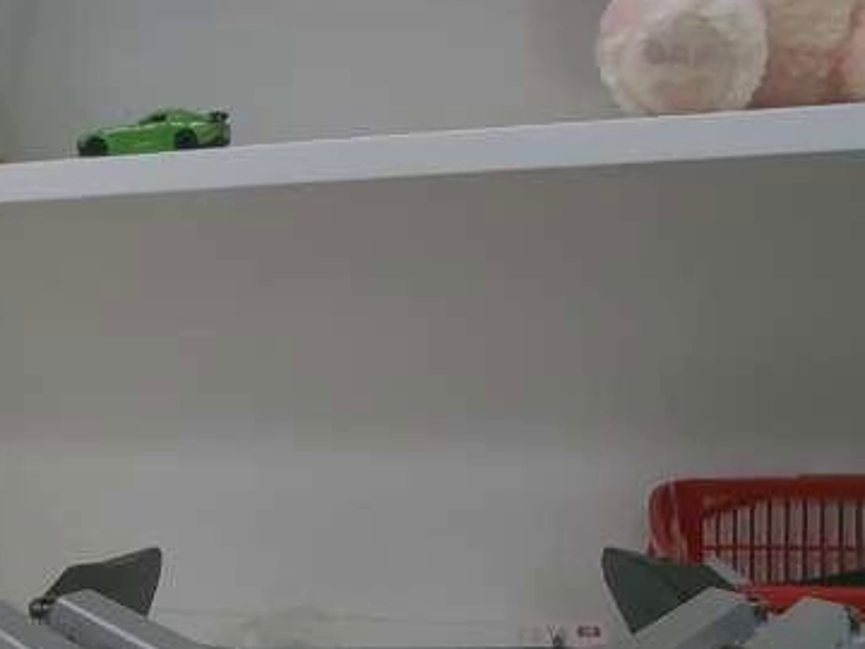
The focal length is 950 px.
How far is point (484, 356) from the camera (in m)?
0.661
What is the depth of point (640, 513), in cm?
65.6
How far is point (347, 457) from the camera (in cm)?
69.7
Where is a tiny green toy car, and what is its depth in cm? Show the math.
Location: (174, 131)
Edges: (84, 138), (229, 125)
Span in the image = √((229 - 84)² + (138 - 125)²) = 146 px
Physical span ≈ 7.8 cm
Depth = focal length · physical span / span in the image = 950 · 7.8 / 146 = 50.8 cm
